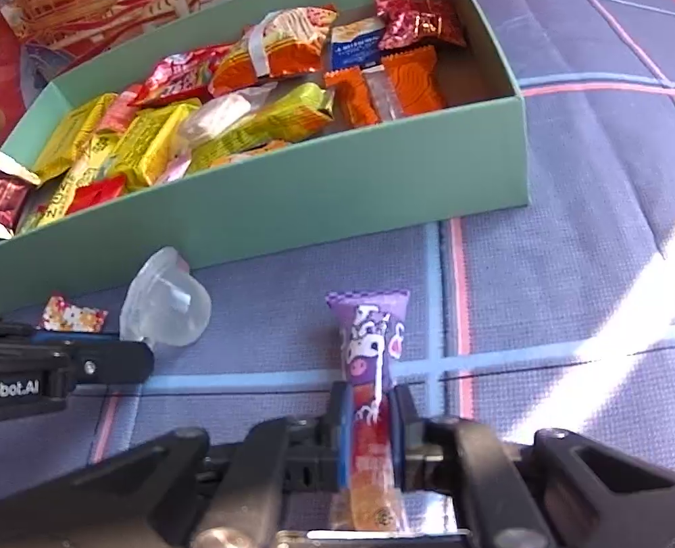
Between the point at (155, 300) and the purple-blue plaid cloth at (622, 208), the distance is 8 in.
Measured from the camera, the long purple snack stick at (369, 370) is 6 in away.
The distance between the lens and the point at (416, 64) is 10 in.
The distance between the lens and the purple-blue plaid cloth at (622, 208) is 8 in.
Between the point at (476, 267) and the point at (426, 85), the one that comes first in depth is the point at (476, 267).
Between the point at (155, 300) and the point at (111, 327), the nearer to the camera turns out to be the point at (155, 300).
